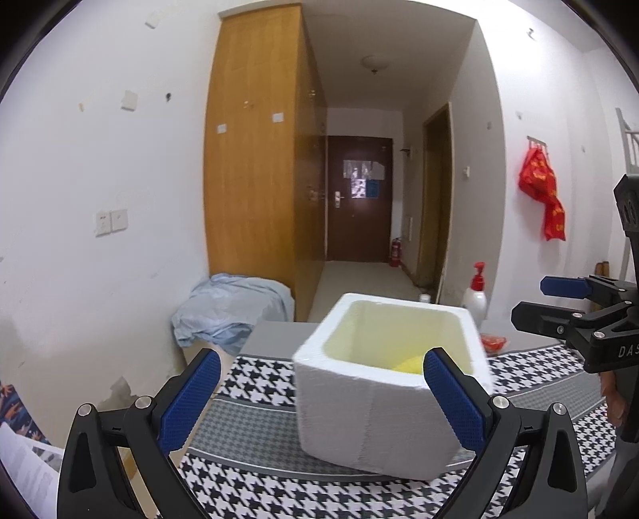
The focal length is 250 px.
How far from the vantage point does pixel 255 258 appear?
1.47m

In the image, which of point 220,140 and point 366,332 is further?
point 220,140

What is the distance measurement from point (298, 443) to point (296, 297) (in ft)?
4.32

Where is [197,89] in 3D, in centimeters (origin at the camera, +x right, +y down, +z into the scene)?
(-75.0, -113.9, 102.0)

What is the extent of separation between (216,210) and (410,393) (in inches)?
59.52

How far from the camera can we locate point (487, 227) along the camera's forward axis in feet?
4.45

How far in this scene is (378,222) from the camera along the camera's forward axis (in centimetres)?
378.3

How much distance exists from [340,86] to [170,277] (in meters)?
3.00

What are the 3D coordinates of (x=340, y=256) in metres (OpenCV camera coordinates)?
(0.312, -0.337, 4.001)

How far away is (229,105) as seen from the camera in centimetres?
117.0

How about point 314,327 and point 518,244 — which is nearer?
point 314,327

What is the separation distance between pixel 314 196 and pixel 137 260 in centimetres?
182.0

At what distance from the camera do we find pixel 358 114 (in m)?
3.27

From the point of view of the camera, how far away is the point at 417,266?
2.90 m

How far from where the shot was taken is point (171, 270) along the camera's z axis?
111.5 cm

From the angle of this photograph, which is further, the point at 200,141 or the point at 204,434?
the point at 200,141

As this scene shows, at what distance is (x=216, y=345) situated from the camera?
106.1cm

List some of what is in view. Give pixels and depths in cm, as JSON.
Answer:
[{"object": "box", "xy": [359, 419], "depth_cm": 19.6}]
